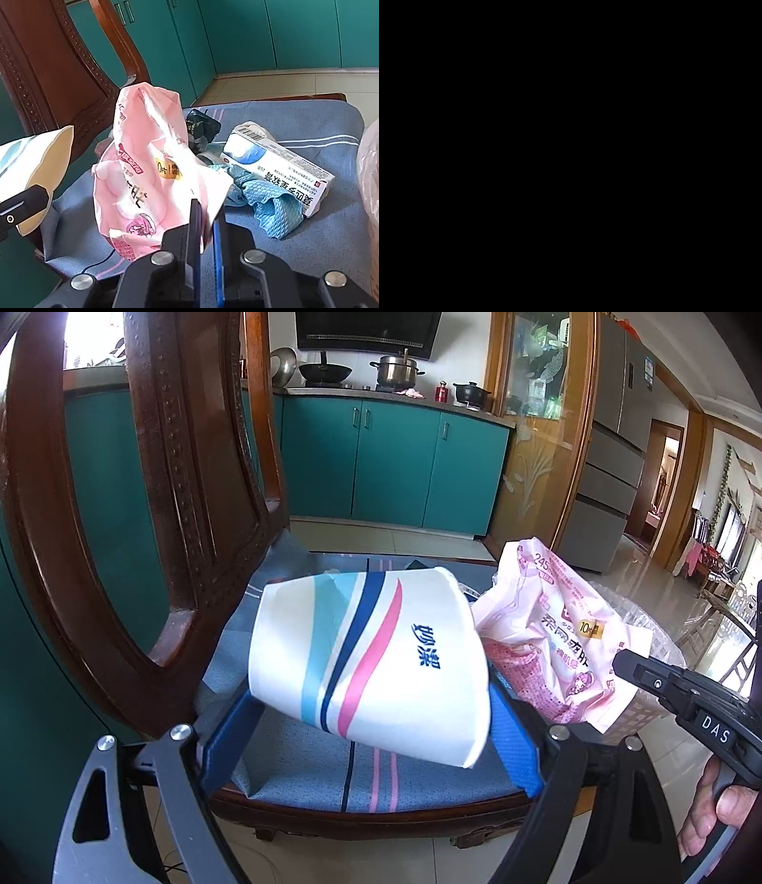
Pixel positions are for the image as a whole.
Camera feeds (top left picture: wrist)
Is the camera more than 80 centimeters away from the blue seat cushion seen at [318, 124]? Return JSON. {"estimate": false}
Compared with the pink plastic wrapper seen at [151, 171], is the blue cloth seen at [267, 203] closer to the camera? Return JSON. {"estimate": false}
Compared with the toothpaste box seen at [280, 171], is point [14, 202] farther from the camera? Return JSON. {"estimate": false}
